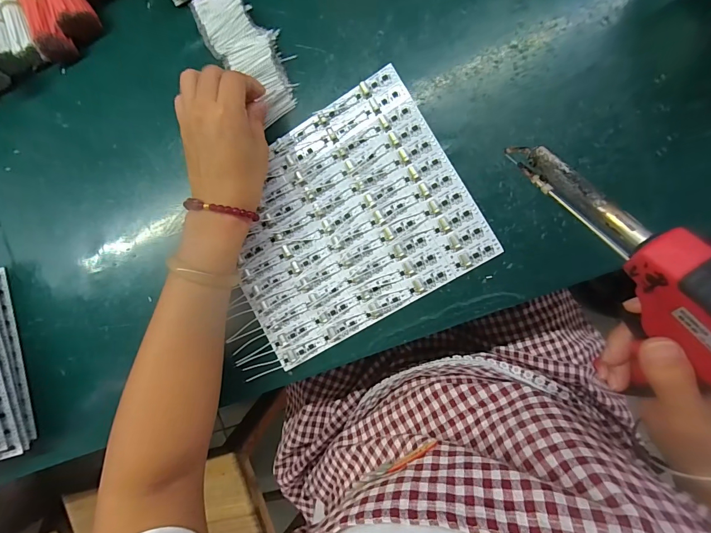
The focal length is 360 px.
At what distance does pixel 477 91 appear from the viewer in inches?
12.39

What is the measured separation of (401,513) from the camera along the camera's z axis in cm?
19.4

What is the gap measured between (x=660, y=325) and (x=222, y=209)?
0.306 m

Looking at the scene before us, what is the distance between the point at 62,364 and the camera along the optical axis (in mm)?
398

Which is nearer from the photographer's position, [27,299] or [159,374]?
[159,374]

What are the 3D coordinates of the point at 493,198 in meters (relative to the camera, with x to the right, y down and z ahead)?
(0.122, -0.060, 0.314)

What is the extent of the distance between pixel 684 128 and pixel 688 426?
23.1cm

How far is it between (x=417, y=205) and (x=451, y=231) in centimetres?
3.9

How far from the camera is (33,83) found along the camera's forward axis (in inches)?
15.60

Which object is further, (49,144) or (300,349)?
(49,144)

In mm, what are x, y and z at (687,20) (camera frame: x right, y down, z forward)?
(272, -201, 291)

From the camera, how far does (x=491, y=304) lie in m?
0.316

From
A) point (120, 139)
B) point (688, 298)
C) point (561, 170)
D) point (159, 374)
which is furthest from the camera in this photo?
point (120, 139)

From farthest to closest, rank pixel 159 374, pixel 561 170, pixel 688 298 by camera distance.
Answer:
pixel 159 374 → pixel 561 170 → pixel 688 298

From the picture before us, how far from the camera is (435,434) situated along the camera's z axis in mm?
298

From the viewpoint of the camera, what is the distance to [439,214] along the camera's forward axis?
0.321m

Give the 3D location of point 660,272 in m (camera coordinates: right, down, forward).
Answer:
(0.156, 0.003, 0.181)

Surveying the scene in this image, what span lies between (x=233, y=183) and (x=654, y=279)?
0.285 metres

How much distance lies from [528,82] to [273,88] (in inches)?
9.00

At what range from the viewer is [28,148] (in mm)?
399

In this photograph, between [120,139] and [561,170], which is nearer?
[561,170]

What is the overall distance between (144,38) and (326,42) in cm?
19.3

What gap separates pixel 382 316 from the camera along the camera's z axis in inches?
13.08
